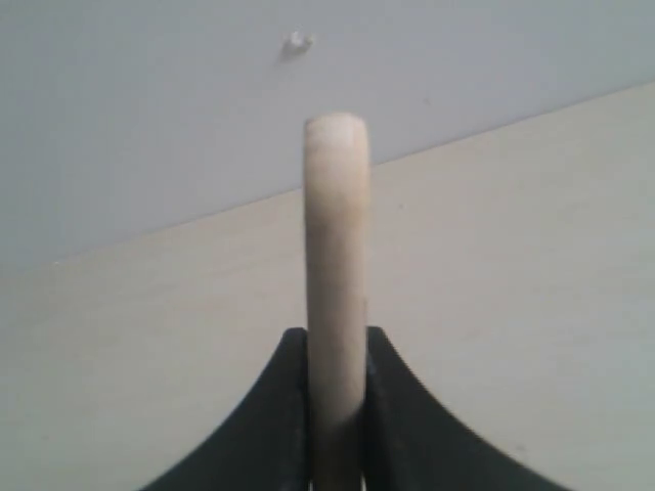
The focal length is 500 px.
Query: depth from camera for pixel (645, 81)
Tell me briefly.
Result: The distance from the camera to pixel (645, 81) is 39.9cm.
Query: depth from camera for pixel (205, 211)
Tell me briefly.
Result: The distance from the camera to pixel (205, 211) is 50.5cm.
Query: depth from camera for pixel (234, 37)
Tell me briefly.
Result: The distance from the camera to pixel (234, 37) is 38.8cm.
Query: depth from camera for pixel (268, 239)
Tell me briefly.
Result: The distance from the camera to pixel (268, 239) is 43.4cm.
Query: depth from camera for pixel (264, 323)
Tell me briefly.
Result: The distance from the camera to pixel (264, 323) is 35.3cm.
